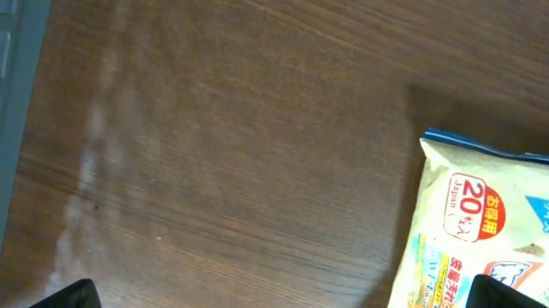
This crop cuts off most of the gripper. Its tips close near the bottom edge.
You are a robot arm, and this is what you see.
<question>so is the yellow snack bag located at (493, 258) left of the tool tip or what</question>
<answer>No</answer>
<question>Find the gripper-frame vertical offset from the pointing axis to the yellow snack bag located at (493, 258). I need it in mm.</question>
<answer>Move 71 millimeters down.</answer>
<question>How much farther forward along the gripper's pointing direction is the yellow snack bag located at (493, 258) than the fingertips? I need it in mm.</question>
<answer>Something like 100 millimeters.</answer>
